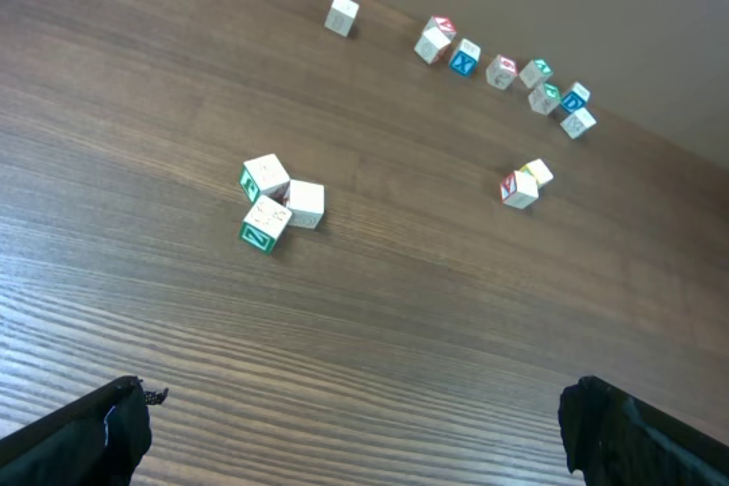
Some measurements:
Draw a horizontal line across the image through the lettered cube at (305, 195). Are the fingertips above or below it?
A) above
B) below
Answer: B
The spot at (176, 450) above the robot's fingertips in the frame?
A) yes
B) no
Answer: B
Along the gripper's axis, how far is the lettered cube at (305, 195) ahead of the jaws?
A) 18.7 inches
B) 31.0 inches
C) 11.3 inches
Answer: C
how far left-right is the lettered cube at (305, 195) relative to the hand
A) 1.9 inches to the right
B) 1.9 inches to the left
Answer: B
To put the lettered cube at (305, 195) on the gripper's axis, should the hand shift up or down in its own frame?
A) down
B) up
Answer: A
